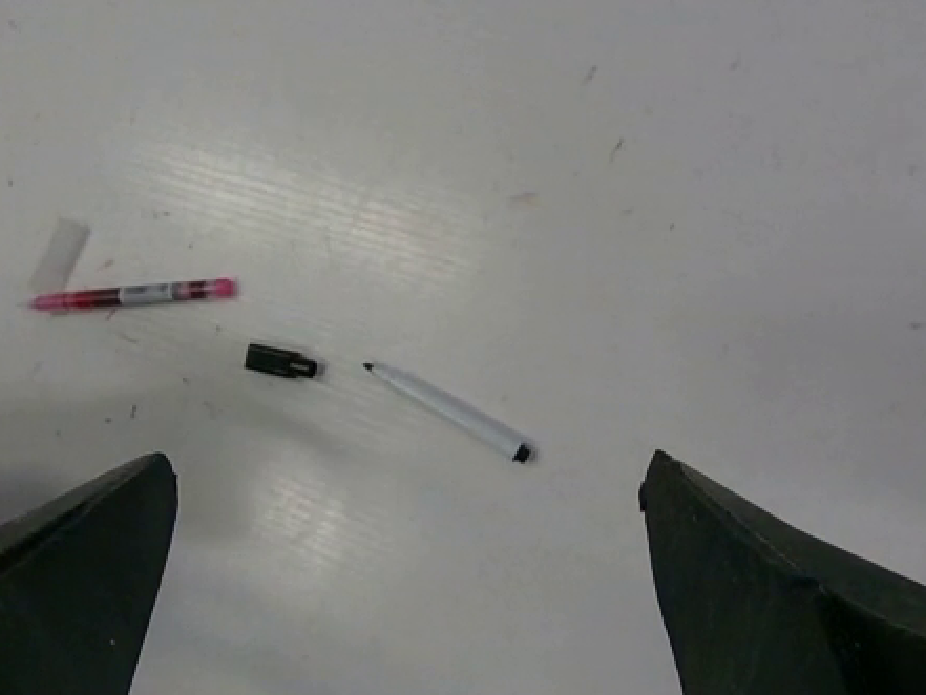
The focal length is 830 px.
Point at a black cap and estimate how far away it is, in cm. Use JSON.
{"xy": [261, 357], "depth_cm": 39.7}
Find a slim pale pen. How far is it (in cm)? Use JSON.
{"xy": [410, 387], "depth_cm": 38.6}
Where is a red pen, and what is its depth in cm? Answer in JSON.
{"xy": [192, 288], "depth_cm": 41.1}
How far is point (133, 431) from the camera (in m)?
0.423
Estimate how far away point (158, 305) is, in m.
0.422
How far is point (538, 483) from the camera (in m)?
0.373
